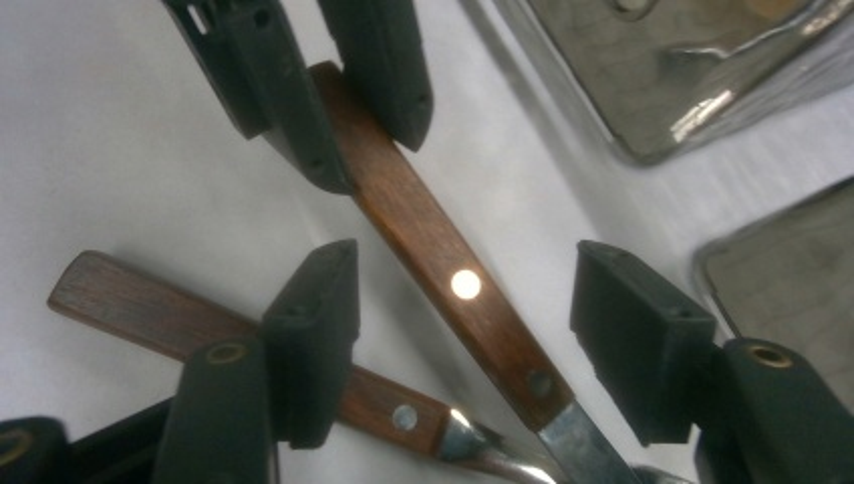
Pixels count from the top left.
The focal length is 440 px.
If you number the objects in this photo along a horizontal line so that the wooden handle at pixel (395, 200) gets a smaller number than the brown handle at pixel (105, 295), do you start counting from the right or left?
a) left
b) right
=> b
If this photo were placed immediately to the left of another photo, would the brown handle at pixel (105, 295) be closer to the join than to this photo's outer edge?
a) no
b) yes
=> a
